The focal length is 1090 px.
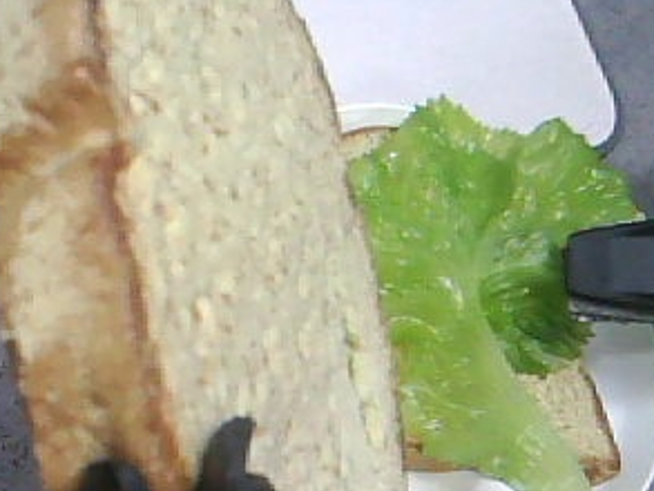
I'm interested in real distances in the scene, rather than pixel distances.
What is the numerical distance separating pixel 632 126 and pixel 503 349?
0.689 ft

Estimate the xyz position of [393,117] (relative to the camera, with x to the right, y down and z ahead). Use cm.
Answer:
(2.6, -5.2, 45.2)

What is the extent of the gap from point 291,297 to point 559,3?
0.466 m

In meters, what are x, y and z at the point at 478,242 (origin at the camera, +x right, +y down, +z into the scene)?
(0.054, -0.001, 0.405)

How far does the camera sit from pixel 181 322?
120mm

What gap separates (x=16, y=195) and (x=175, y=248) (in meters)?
0.019

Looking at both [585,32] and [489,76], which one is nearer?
[489,76]

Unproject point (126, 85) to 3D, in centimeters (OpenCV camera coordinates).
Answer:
(-2.2, -1.8, 11.9)

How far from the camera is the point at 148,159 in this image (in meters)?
0.120

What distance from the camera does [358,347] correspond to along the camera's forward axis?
16.8 centimetres

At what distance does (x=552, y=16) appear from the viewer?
1.876 feet

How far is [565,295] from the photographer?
40.9cm

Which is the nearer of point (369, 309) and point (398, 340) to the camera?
point (369, 309)

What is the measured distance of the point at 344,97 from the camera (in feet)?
1.534

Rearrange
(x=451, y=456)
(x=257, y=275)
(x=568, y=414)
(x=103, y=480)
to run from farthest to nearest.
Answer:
(x=568, y=414) → (x=451, y=456) → (x=257, y=275) → (x=103, y=480)

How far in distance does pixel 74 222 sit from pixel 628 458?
0.342 metres

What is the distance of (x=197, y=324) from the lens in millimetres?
123

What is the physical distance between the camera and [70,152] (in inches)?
4.61

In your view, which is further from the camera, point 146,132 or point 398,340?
point 398,340

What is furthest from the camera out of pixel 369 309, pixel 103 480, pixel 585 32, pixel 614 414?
pixel 585 32

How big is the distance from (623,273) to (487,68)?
163 millimetres

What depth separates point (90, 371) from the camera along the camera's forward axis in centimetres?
11.5

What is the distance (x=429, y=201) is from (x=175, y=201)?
290 millimetres
